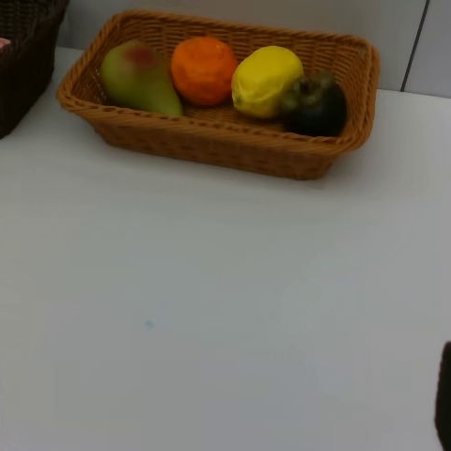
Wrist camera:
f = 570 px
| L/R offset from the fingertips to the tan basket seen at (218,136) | right by 0.02 meters |
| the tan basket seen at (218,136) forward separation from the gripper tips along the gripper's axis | 0.39 meters |
